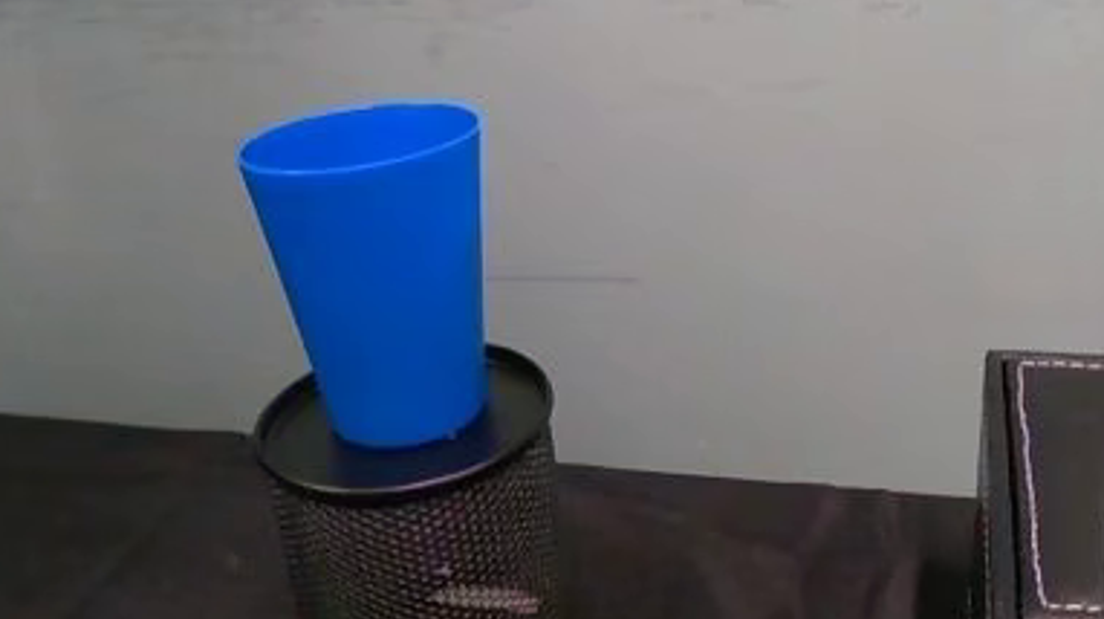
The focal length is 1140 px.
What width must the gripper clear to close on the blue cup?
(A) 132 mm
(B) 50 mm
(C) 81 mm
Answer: B
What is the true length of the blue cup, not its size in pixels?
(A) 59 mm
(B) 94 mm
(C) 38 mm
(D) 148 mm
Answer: B
